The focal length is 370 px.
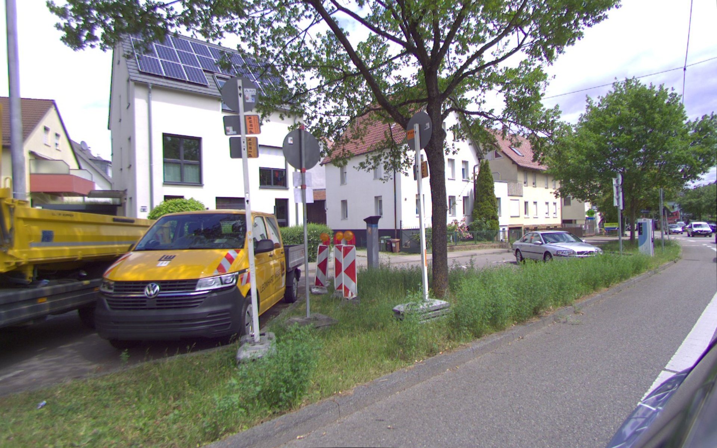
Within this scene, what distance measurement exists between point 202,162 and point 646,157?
25.5 m

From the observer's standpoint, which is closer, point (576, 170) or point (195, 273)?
point (195, 273)

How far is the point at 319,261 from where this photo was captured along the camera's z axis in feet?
31.2

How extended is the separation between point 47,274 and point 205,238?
2.26 meters

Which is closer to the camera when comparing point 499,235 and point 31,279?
point 31,279

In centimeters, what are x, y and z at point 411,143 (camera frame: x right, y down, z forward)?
(94, -119, 605)

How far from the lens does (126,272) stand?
4.55m

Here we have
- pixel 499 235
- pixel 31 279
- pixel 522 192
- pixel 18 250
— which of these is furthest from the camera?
pixel 522 192

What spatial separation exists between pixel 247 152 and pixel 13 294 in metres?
3.08

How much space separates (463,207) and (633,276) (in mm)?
27520

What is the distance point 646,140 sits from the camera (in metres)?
21.4

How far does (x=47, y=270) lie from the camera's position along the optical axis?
559 centimetres

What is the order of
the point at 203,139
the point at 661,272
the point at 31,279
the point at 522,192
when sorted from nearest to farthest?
1. the point at 31,279
2. the point at 661,272
3. the point at 203,139
4. the point at 522,192

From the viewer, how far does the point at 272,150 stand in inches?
813

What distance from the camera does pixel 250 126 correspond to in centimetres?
443

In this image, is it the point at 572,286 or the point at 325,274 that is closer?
the point at 572,286

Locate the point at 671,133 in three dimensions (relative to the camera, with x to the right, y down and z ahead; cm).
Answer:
(1756, -457, 2047)

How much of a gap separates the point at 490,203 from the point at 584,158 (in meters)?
8.20

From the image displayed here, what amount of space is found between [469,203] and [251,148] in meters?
29.5

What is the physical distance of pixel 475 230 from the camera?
27.2 m

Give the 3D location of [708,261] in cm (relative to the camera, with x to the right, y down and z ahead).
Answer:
(1421, 160, 1483)

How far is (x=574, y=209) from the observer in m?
53.7

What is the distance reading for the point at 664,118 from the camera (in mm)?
21666
